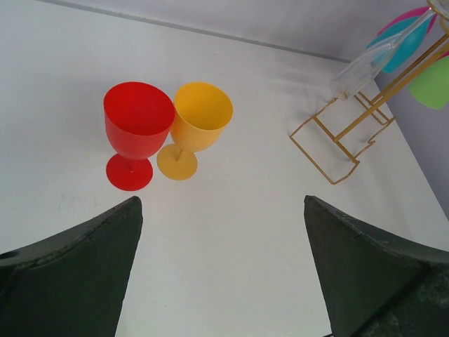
Operator: For the red plastic goblet, is its width over 0.2 m?
Robot: No.
